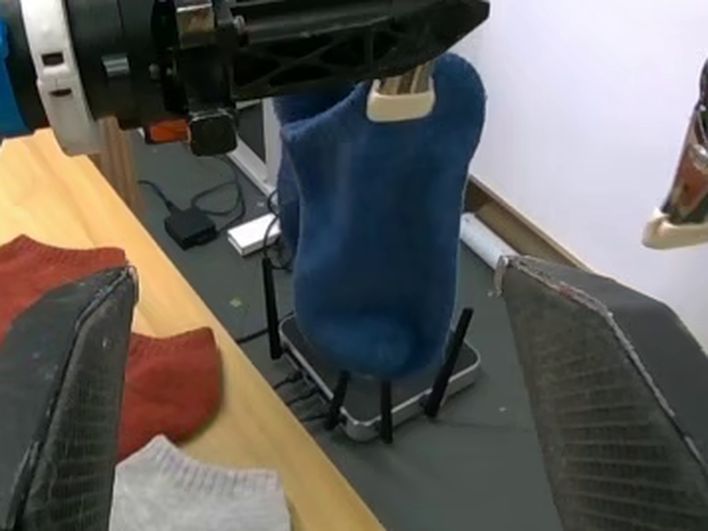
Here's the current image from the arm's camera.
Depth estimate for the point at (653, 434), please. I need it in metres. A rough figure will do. approximately 0.07m
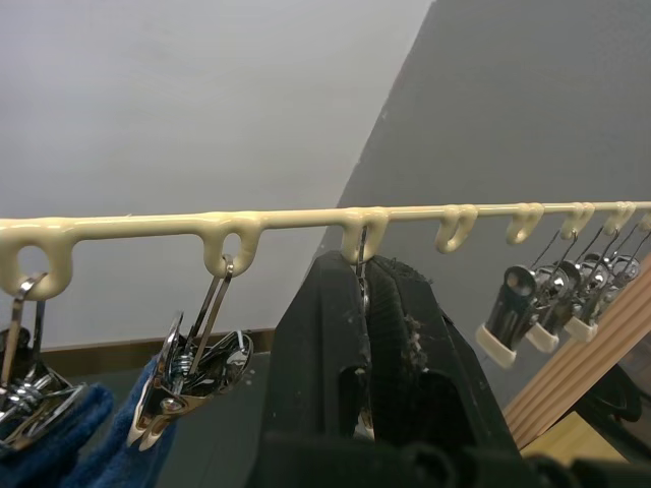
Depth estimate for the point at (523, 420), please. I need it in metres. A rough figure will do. approximately 0.49m
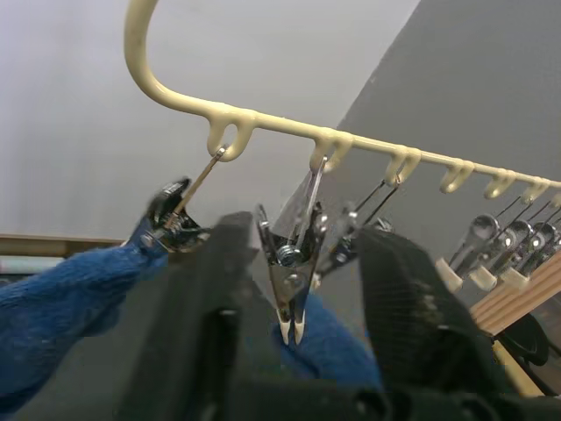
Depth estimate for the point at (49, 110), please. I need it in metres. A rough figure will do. approximately 0.70m
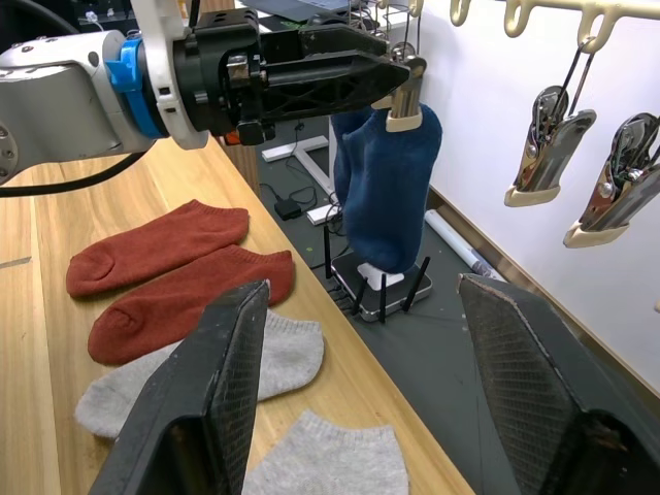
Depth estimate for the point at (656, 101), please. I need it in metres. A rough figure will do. approximately 0.74m
